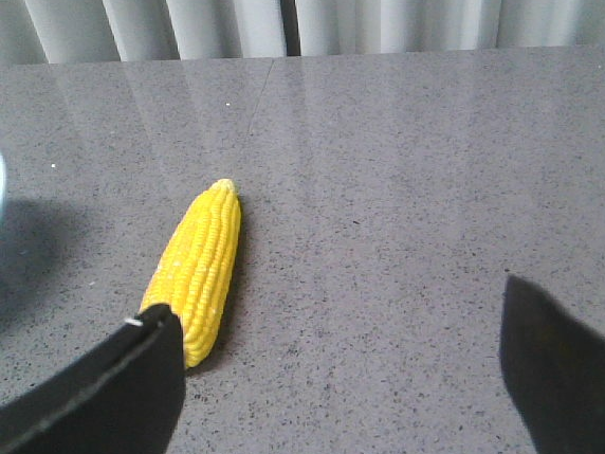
[request] Is the fingertip distance to the corn shorter than 15cm?
[reply] no
